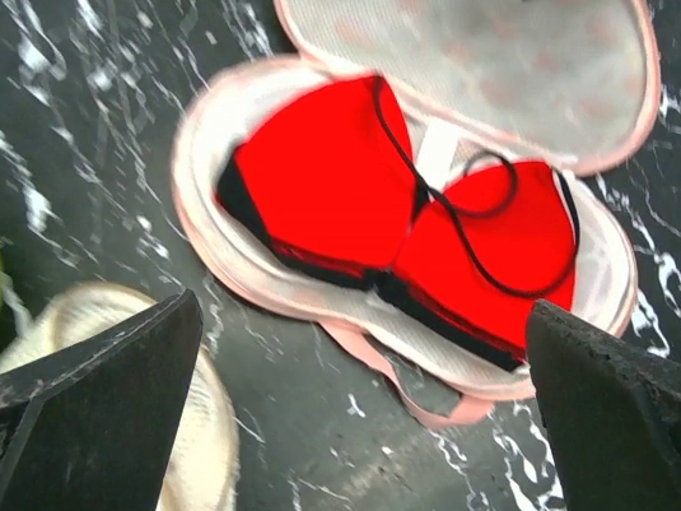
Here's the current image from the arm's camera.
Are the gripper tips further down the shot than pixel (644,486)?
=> No.
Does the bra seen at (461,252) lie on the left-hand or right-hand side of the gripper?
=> Right for the bra seen at (461,252).
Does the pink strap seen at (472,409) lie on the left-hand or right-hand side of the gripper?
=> Right for the pink strap seen at (472,409).
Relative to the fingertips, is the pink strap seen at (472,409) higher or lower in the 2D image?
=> In the 2D image, the pink strap seen at (472,409) appears lower than the fingertips.
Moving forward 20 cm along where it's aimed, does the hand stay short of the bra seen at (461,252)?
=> No
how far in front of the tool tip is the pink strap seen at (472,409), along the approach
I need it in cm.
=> About 6.9 cm.
